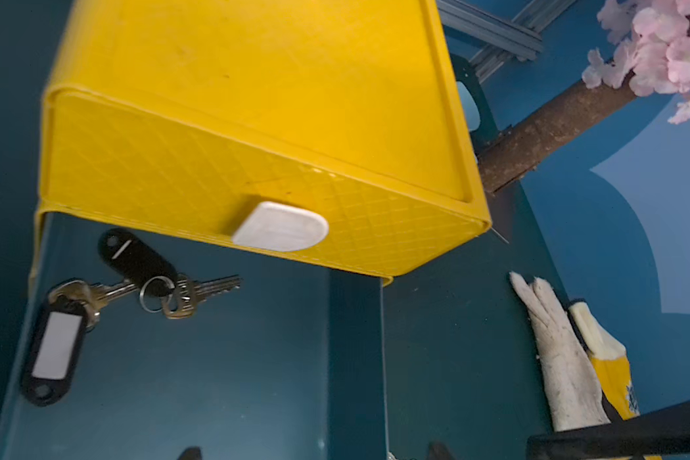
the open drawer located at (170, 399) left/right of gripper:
left
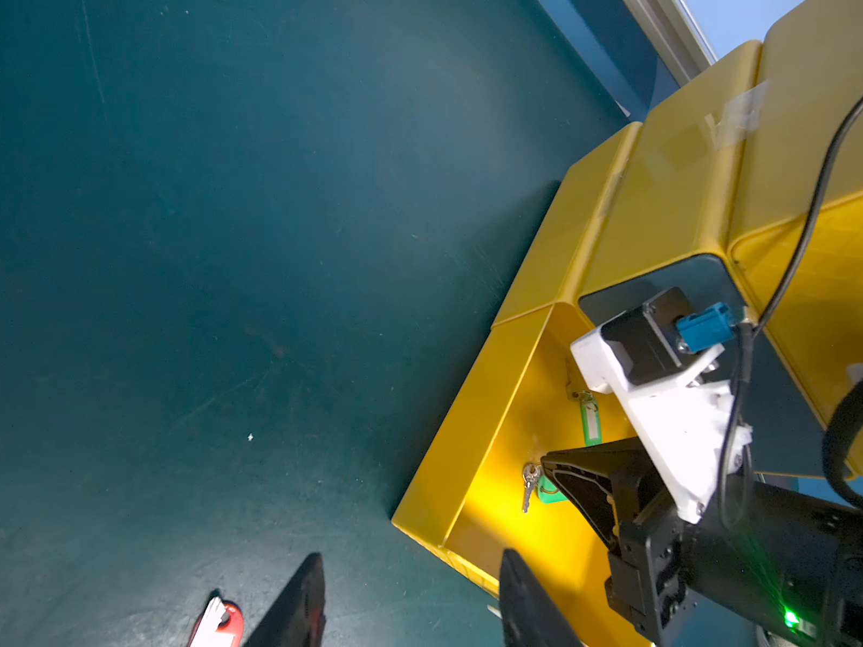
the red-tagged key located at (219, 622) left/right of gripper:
left
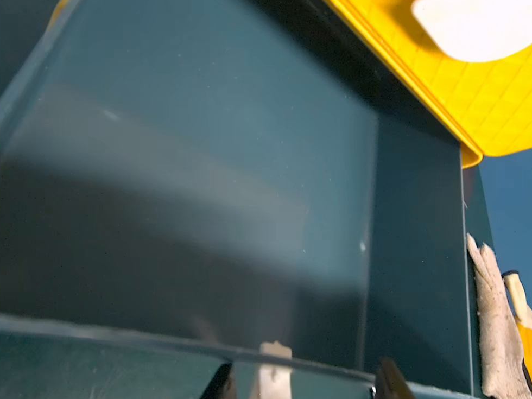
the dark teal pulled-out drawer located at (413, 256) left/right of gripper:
right
